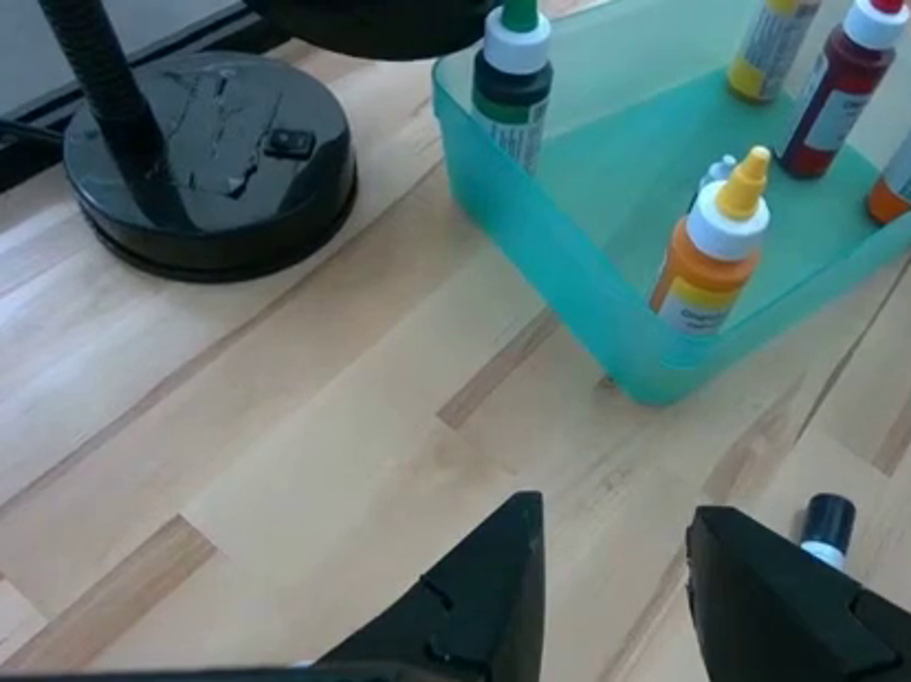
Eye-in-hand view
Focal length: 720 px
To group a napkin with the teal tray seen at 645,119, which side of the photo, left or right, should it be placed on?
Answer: right
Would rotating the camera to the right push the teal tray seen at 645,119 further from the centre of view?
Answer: no
